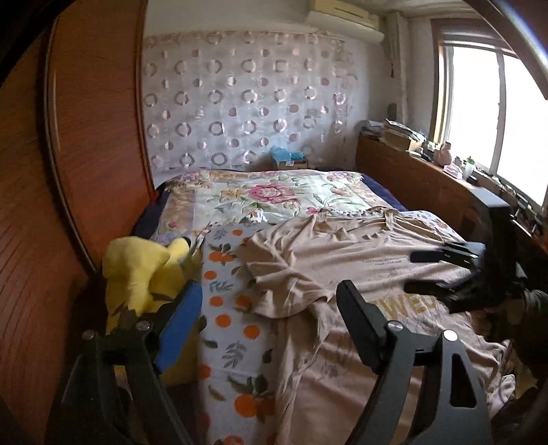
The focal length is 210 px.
Operator: Where in the image do you see the yellow plush, and how far from the camera (in inches)?
Robot: (137, 270), 14 in
Operator: quick check: the surface at (94, 207) or the surface at (248, 201) closer to cam?
Robot: The surface at (94, 207).
Operator: Is the surface at (192, 134) at less than 100 in from the camera? Yes or no?
Robot: Yes.
Operator: Can you tell me which is farther away, the bed at pixel (274, 191) or the surface at (257, 52)?
Robot: The surface at (257, 52).
